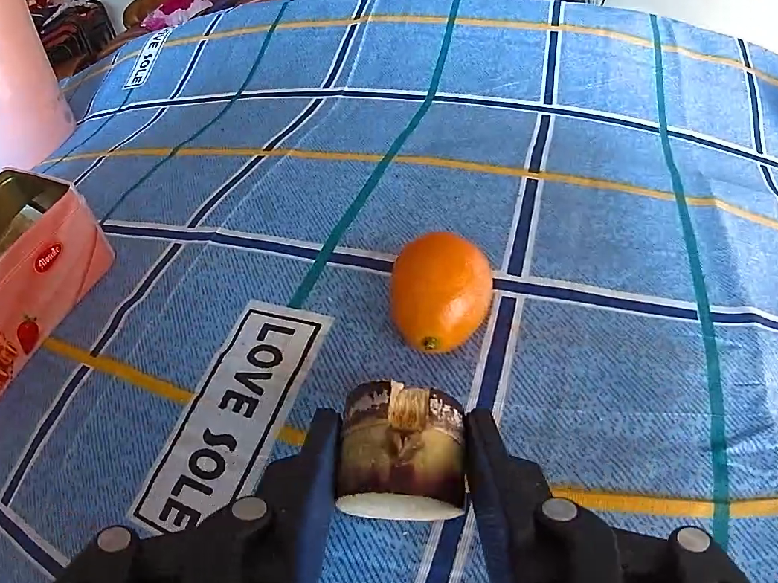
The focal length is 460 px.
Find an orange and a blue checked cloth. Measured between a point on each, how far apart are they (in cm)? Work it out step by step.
Orange: at (440, 286), depth: about 14.0 cm
Blue checked cloth: at (697, 343), depth: about 14.0 cm
Offset across the image: about 9.7 cm
Depth offset = 14.0 - 14.0 = 0.0 cm
Distance = sqrt(offset across the image^2 + depth offset^2) = sqrt(9.7^2 + 0.0^2) = 9.7 cm
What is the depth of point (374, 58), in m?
0.303
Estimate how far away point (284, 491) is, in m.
0.084
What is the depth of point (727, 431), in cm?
11.6
